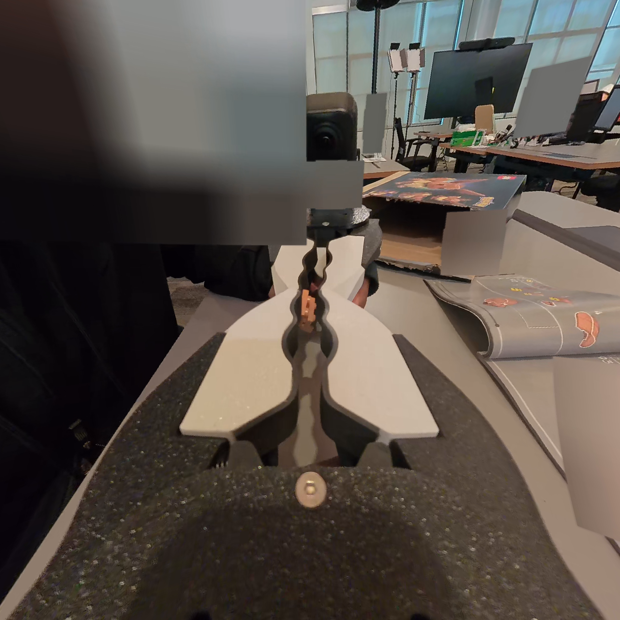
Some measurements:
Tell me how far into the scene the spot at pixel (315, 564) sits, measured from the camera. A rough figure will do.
4 cm
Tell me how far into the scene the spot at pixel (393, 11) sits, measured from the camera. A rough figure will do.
468 cm
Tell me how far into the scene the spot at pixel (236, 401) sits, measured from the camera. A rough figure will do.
7 cm
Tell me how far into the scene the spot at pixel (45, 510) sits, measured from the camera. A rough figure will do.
21 cm
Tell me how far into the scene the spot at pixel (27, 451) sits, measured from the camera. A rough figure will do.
19 cm
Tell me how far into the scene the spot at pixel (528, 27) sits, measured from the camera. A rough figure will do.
459 cm
